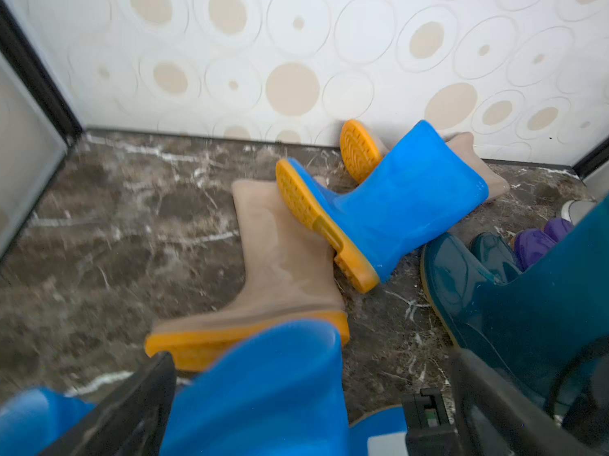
1. From the camera, how far is the beige boot near (291,289)?
(A) 14 in
(B) 24 in
(A)
2. Along the approach axis, how far is the blue boot near (424,188) ahead of the jaws?
(A) 4 in
(B) 7 in
(C) 14 in
(C)
3. The beige boot near (291,289), left of the hand or right of it?
(A) left
(B) right
(A)
4. Q: lateral offset of the blue boot near (424,188) from the end effector's fingertips.
(A) right 7 in
(B) left 7 in
(A)
